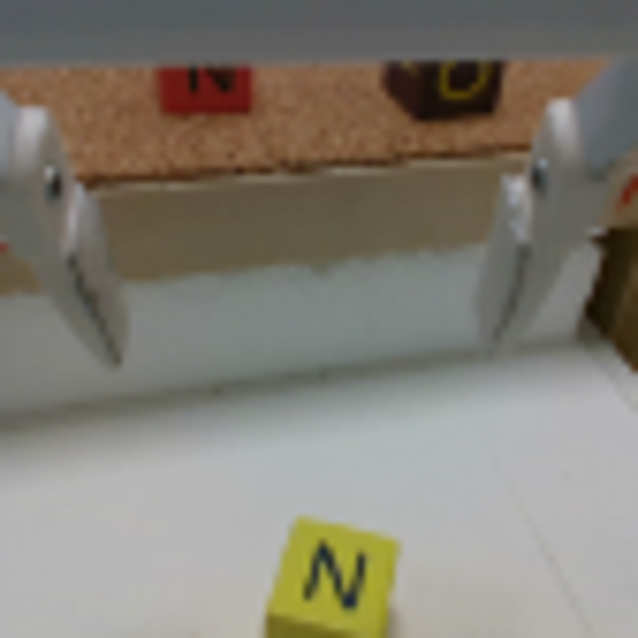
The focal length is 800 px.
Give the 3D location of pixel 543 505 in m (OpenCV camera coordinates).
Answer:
(0.081, 0.069, 0.299)

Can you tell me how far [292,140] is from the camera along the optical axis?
0.952 feet

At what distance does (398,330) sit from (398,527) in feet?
0.316

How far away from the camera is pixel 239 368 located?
344mm

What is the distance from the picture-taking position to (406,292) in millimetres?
343

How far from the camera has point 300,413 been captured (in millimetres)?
333

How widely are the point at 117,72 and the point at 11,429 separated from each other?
0.150m

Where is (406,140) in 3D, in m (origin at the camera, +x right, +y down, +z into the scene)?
(0.029, -0.067, 0.295)

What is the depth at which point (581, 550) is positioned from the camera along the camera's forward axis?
0.284 m

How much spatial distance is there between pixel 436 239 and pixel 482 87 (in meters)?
0.060

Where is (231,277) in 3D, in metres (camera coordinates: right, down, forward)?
(-0.038, -0.017, 0.316)

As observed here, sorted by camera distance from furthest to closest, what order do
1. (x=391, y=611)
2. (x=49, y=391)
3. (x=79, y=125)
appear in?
(x=49, y=391) > (x=79, y=125) > (x=391, y=611)

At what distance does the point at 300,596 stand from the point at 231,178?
138 mm

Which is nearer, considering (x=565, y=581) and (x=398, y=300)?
(x=565, y=581)

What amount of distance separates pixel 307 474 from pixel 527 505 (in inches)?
3.28

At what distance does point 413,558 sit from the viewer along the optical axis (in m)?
0.278

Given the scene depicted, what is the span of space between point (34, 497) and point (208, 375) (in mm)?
84

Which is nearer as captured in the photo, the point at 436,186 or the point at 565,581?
the point at 565,581

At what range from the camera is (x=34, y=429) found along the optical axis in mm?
320

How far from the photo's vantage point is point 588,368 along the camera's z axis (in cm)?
36.2

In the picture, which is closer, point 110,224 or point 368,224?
point 110,224

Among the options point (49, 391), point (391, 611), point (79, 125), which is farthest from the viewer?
point (49, 391)

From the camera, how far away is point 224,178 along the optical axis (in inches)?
10.78
